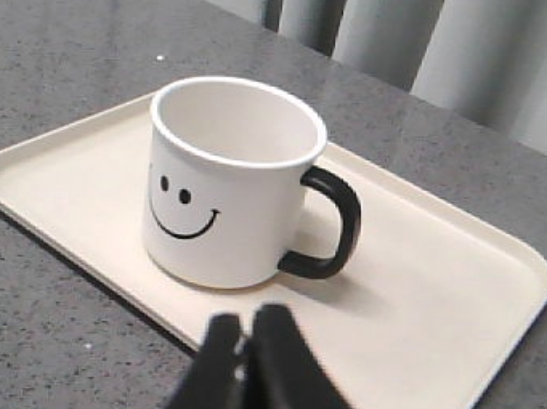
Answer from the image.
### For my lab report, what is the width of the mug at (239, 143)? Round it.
10 cm.

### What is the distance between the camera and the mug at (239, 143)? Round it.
47 cm.

